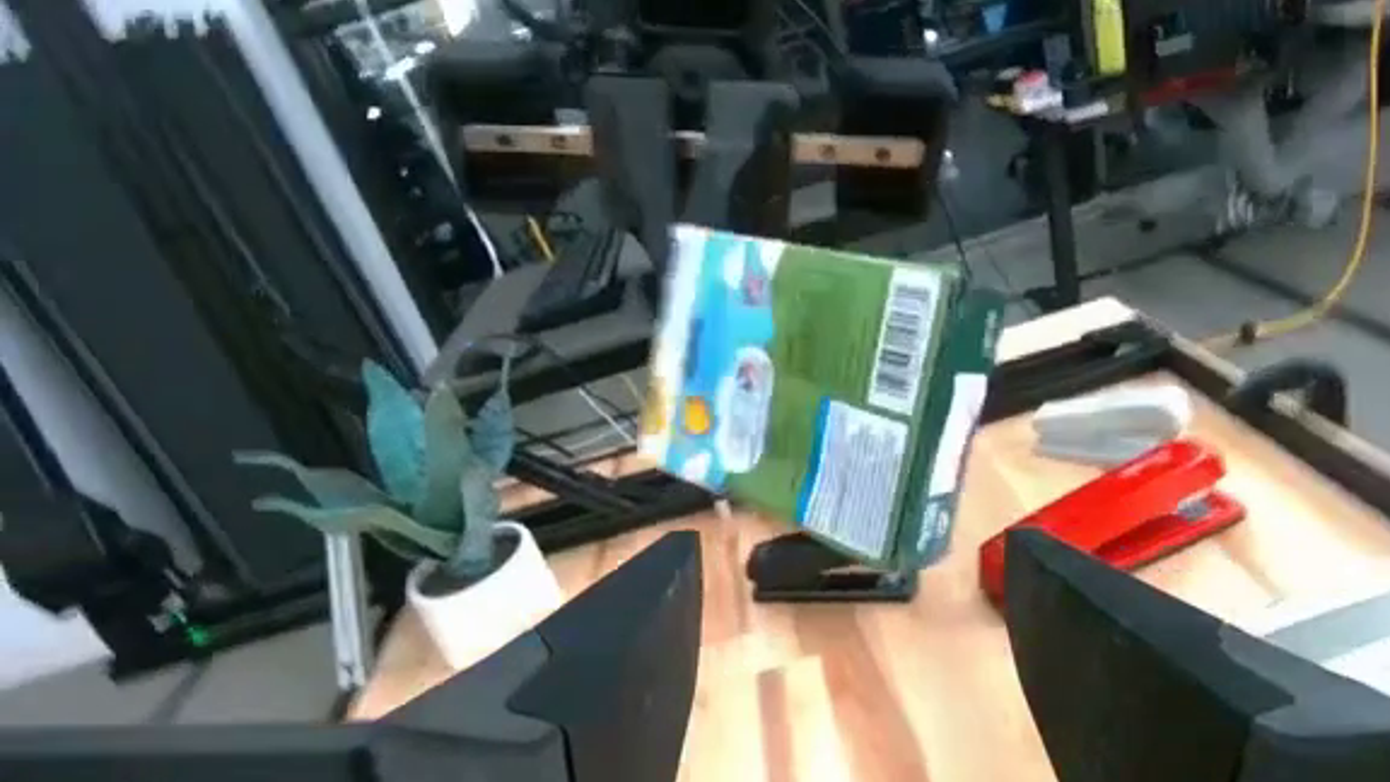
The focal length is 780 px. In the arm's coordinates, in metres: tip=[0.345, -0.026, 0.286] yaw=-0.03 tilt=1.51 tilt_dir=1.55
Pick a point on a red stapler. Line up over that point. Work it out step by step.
Red stapler: pixel (1149, 508)
Going straight down, the gripper lands: below the picture
Gap right in the picture: about 0.164 m
Gap up in the picture: about 0.331 m
Picture right, in the arm's axes = (cos(yaw), sin(yaw)) = (cos(-0.03), sin(-0.03)) = (1.000, -0.030)
Picture up, in the arm's axes = (-sin(yaw), cos(yaw)) = (0.030, 1.000)
Move = gap right * picture right + gap up * picture up = 0.164 * (1.000, -0.030) + 0.331 * (0.030, 1.000) = (0.174, 0.326) m
Target = tip + move = (0.345, -0.026) + (0.174, 0.326) = (0.519, 0.300) m
Distance to move = sqrt(0.174^2 + 0.326^2) = 0.370 m
Lined up before moving (within 0.02 m)? 0.370 >= 0.02, so no
